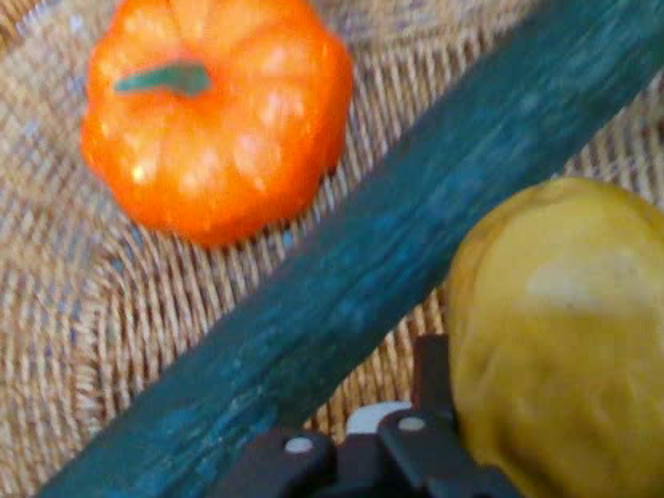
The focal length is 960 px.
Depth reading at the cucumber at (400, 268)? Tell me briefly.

Looks like 25.1 cm.

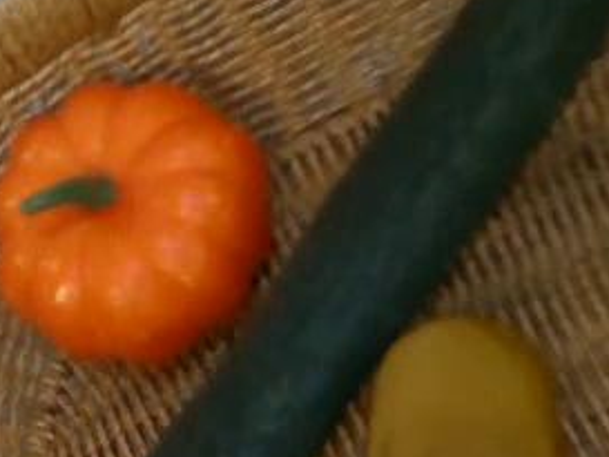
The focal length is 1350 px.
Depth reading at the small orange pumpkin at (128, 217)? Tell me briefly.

Looks like 38.0 cm.

